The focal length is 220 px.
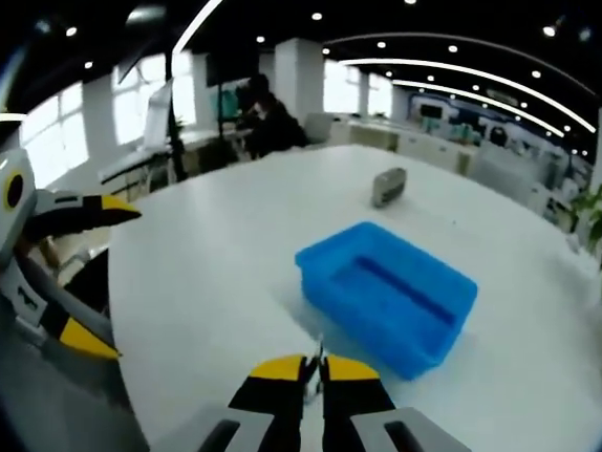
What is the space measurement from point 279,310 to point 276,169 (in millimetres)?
534

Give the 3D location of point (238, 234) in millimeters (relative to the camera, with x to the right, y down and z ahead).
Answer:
(-105, 13, 364)

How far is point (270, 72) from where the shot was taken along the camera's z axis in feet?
11.666

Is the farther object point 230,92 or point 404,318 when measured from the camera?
point 230,92

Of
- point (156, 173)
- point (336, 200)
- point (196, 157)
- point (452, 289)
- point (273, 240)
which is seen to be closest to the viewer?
point (452, 289)

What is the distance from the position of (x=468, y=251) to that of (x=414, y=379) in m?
0.275

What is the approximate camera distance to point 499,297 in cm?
21.6

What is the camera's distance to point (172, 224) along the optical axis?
1.317 feet

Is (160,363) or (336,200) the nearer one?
(160,363)

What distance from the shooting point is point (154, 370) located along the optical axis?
0.498 feet

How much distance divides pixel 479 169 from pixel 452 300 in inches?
53.41

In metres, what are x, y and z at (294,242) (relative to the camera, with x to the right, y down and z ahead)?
(-0.011, 0.026, 0.341)

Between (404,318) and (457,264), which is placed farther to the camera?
(457,264)

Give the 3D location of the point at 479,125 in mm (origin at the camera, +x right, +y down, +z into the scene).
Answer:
(3413, -2083, 2966)

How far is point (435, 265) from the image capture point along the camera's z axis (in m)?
0.213

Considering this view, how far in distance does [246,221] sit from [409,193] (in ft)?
1.343

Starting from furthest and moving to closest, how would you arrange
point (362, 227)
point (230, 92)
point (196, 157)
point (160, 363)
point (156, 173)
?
1. point (196, 157)
2. point (156, 173)
3. point (230, 92)
4. point (362, 227)
5. point (160, 363)

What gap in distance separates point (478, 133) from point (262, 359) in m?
4.932

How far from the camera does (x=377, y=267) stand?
0.898 ft

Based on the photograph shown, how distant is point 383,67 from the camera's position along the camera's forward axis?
163.27 inches

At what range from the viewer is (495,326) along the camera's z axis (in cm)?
17.8

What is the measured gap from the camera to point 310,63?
118.60 inches

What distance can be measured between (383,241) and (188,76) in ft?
14.370
